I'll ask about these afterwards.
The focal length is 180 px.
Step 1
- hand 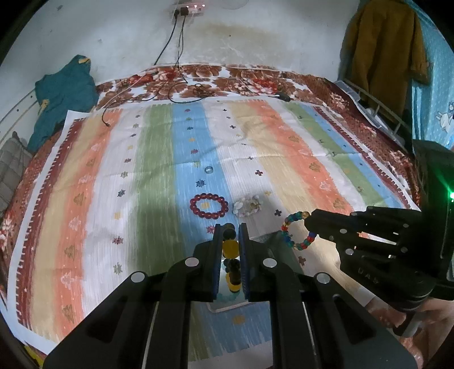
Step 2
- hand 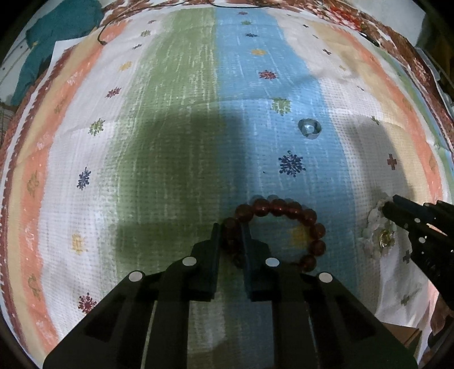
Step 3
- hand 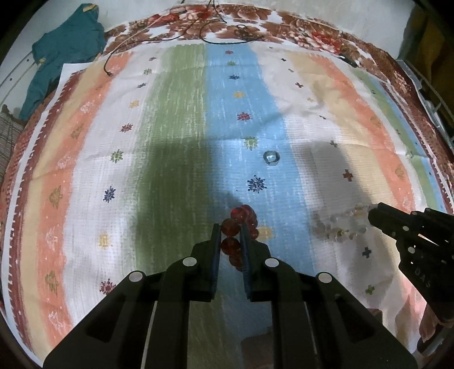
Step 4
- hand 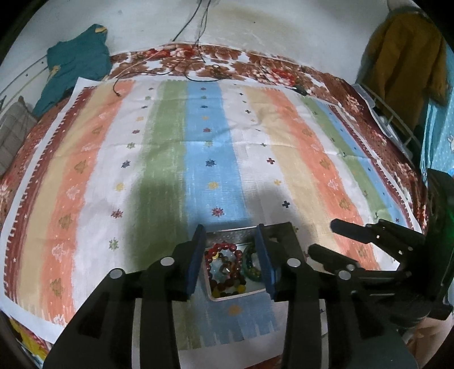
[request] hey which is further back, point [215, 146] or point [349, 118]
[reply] Looks like point [349, 118].
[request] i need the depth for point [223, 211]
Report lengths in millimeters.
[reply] Roughly 318mm from the viewpoint.
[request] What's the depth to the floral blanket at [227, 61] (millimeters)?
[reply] 733mm from the camera.
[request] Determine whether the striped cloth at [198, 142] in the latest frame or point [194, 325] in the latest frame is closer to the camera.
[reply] Point [194, 325] in the latest frame, I think.
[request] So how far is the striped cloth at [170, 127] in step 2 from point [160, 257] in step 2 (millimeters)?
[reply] Somewhere around 105mm.
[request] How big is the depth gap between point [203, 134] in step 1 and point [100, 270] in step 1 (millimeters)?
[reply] Looks like 289mm.
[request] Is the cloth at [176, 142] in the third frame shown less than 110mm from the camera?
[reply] no
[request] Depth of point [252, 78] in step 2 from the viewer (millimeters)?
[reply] Its depth is about 163mm.
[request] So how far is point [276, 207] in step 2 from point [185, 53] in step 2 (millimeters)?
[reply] roughly 221mm
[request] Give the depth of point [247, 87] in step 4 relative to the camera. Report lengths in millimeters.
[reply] Around 641mm.
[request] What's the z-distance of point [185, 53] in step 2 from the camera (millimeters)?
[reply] About 177mm from the camera.
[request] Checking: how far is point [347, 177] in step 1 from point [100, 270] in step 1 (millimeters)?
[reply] About 689mm.
